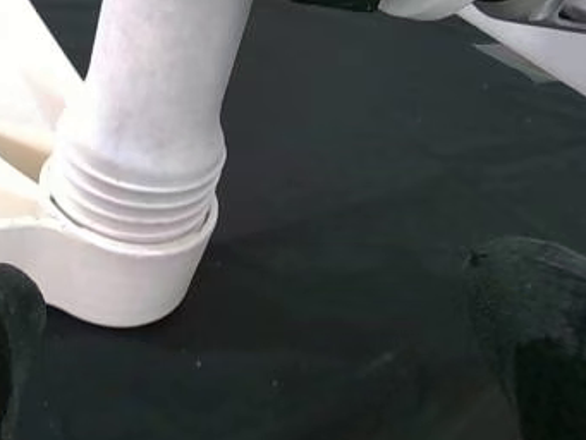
**Question:** What distance separates pixel [311, 186] from the camera?
**Answer:** 35 cm

**Question:** In this image, which is closer: pixel [516, 117] or pixel [179, 107]?
**Answer:** pixel [179, 107]

**Question:** From where the camera stands, is pixel [121, 117] or pixel [167, 389] closer?
**Answer:** pixel [121, 117]

**Question:** Estimate depth: pixel [330, 212].
**Answer:** 34 cm

**Question:** What's the distance from my viewpoint to pixel [143, 83]?
**Answer:** 19 cm

**Question:** So how far is pixel [516, 117] from pixel [143, 83]?
**Answer:** 36 cm

